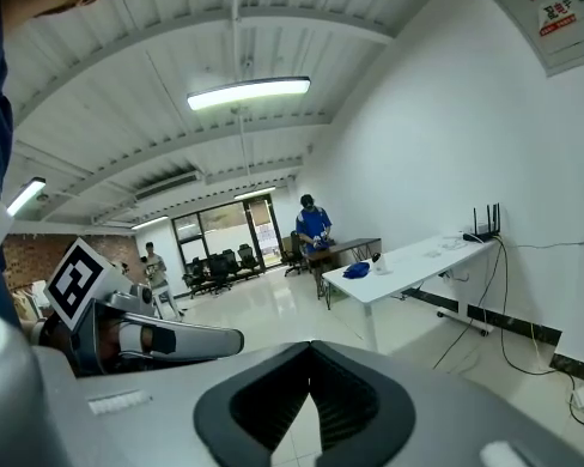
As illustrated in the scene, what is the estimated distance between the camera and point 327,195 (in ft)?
11.442

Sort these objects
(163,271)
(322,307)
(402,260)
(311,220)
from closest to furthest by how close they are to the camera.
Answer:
(402,260) < (322,307) < (311,220) < (163,271)

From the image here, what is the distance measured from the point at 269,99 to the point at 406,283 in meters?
2.632

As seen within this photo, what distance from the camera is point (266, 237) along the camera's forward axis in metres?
4.672

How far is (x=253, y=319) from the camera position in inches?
96.28

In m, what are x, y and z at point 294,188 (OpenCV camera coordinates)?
(0.070, -1.197, 4.803)

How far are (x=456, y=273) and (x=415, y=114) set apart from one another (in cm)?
140.2

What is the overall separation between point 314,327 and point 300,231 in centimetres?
137.8

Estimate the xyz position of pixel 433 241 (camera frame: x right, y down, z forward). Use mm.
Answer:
(1077, 37, 1138)

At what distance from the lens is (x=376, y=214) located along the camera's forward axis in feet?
7.128

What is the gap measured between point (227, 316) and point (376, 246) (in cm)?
256.6

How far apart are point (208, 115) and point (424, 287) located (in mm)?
3383

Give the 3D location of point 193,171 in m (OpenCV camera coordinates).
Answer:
(-1.875, -1.184, 3.235)

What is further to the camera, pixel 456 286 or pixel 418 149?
pixel 418 149

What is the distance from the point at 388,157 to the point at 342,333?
1903 mm

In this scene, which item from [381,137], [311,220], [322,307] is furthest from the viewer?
[311,220]

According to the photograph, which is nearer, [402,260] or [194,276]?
[402,260]

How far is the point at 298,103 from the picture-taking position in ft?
7.727

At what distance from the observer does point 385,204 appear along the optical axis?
195.9 cm

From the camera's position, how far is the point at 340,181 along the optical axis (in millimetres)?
2876

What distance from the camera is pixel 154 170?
2.937 meters

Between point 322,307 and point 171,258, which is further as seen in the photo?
point 171,258

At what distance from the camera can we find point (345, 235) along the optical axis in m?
3.148
